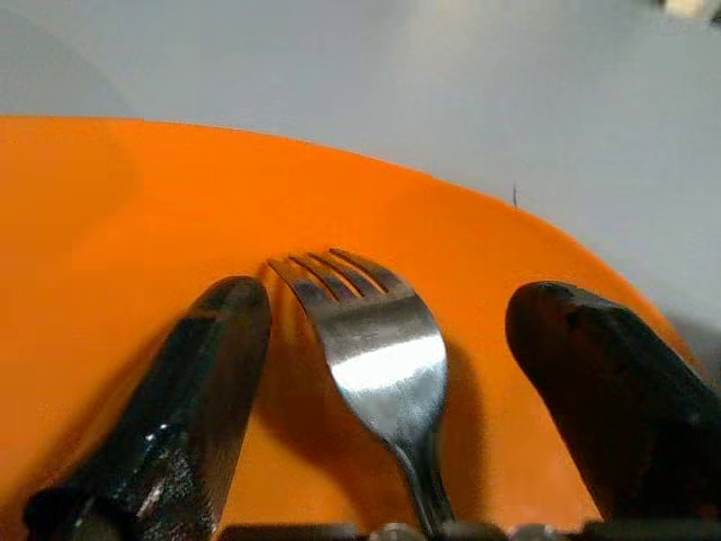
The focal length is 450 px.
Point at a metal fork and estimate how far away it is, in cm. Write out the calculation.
Location: (379, 333)
Edges: (346, 402), (444, 348)
Size in the image = √((444 - 346)² + (402 - 348)²) = 112 px
Actual size ≈ 2.4 cm
Distance = focal length × actual size / size in the image = 450 × 2.4 / 112 = 9.6 cm
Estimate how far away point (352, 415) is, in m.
0.092
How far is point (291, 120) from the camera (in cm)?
15.4
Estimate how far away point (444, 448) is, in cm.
10.6
